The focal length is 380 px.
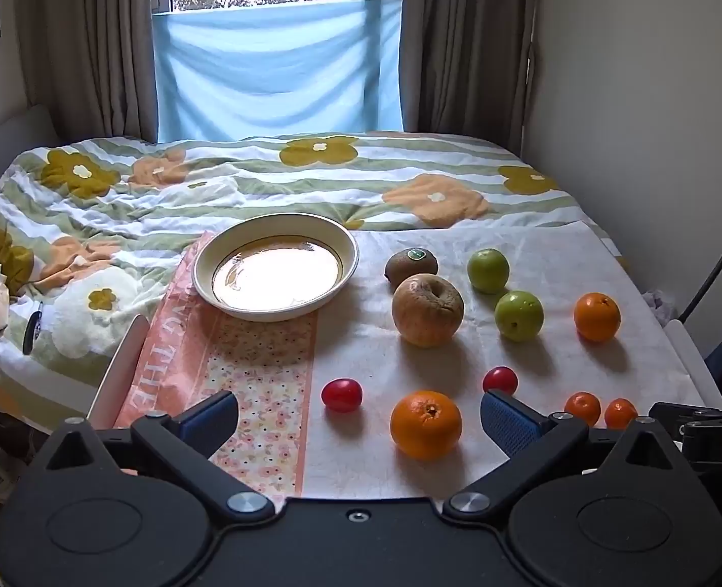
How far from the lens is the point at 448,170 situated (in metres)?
1.165

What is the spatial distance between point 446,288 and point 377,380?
0.364ft

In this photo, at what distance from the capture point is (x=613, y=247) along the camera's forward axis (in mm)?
795

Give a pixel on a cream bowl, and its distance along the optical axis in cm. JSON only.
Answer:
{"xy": [275, 272], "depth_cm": 45.4}

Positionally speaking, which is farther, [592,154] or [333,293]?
[592,154]

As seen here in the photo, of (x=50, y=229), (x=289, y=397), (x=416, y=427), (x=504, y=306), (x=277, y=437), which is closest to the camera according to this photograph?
(x=416, y=427)

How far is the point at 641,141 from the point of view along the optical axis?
811 millimetres

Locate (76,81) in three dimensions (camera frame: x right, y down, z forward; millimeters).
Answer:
(-1194, -914, 1055)

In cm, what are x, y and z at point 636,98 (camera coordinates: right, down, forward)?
(81.4, -58.8, 78.2)

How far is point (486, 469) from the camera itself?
27.5 cm

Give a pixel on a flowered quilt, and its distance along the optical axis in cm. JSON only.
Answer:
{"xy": [214, 183], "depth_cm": 104.8}

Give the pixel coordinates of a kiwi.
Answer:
(410, 266)

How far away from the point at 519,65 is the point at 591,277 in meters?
1.289

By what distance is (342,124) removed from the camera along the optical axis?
1619mm

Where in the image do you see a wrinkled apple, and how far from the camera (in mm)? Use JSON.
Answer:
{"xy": [427, 309], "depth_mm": 340}

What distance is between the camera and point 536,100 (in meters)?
1.309

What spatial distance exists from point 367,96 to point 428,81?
294 mm

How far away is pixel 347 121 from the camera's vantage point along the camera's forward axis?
161.2cm

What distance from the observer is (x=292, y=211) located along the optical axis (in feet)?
3.120

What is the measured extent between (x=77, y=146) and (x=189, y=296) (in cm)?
125.0

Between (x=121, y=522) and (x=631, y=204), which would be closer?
(x=121, y=522)

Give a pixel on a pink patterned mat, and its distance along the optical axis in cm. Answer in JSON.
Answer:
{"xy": [245, 376], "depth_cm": 34.4}
